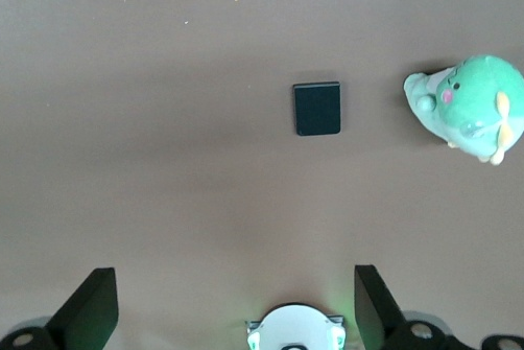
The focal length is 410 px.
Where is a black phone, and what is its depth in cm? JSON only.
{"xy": [318, 108], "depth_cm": 63.8}
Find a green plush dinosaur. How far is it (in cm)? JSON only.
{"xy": [473, 106], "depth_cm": 46.6}
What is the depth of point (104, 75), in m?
0.65
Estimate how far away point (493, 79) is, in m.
0.46
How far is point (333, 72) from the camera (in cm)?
63.1
